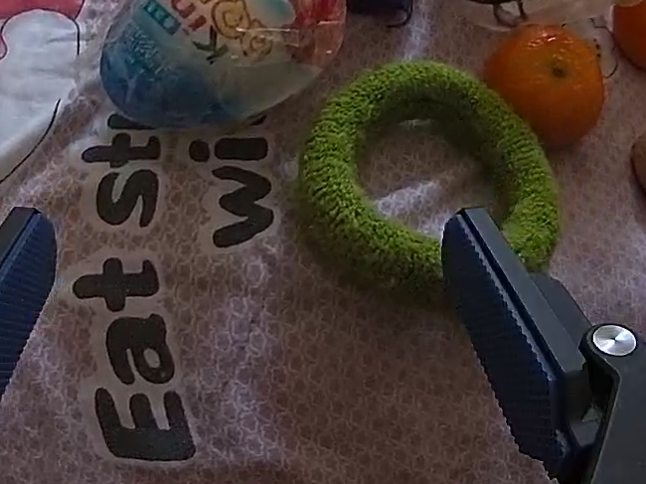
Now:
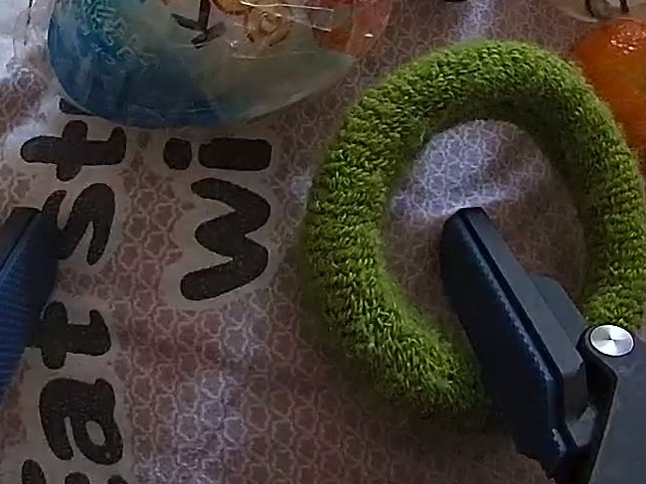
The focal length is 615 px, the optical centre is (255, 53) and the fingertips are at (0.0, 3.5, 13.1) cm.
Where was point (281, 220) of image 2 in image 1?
[279, 191]
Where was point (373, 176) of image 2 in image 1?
[341, 157]
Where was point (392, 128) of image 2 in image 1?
[349, 124]
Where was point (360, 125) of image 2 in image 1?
[326, 124]
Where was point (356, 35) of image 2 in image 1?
[319, 51]
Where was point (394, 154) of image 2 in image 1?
[354, 142]
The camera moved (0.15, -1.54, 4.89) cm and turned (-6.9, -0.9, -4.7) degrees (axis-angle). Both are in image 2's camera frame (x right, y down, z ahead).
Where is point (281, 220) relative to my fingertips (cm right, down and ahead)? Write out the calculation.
Match in image 1: (279, 191)
Lens distortion: small
Corrected for the turn = (279, 191) rotated by (6.9, 0.9, 4.7) degrees = (280, 117)
Parallax in y = 117 - 220 = -103 px
Pixels from centre = 117 - 53 = 64 px
Depth = (focal length * move down - pixels from centre * move ahead) / parallax = (615 * (-1.54) - 64 * 4.89) / (-103) = (-947.1 - 312.96) / (-103) = -1260.06 / (-103) = 12.2 cm
Right of the camera = (x - centre x) * depth / focal length = (281 - 255) * 12.2 / 615 = 0.5 cm
Down from the camera = (y - centre y) * depth / focal length = (220 - 53) * 12.2 / 615 = 3.3 cm
From the fingertips = (right, down, depth) - fingertips = (0.5, 3.3, 12.2) - (0.0, 3.5, 13.1) = (0.5, -0.2, -0.9) cm
Is that point where the fingertips would close? yes
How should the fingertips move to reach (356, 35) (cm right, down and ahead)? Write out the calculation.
Match in image 1: (319, 51)
Lens distortion: small
Corrected for the turn = (319, 51) rotated by (6.9, 0.9, 4.7) degrees = (332, -18)
Parallax in y = -18 - 35 = -53 px
Pixels from centre = -18 - 53 = -71 px
Depth = (focal length * move down - pixels from centre * move ahead) / parallax = (615 * (-1.54) - (-71) * 4.89) / (-53) = (-947.1 - (-347.19)) / (-53) = -599.91 / (-53) = 11.3 cm
Right of the camera = (x - centre x) * depth / focal length = (356 - 255) * 11.3 / 615 = 1.9 cm
Down from the camera = (y - centre y) * depth / focal length = (35 - 53) * 11.3 / 615 = -0.3 cm
From the fingertips = (right, down, depth) - fingertips = (1.9, -0.3, 11.3) - (0.0, 3.5, 13.1) = (1.9, -3.8, -1.8) cm
Is that point where the fingertips would close? no
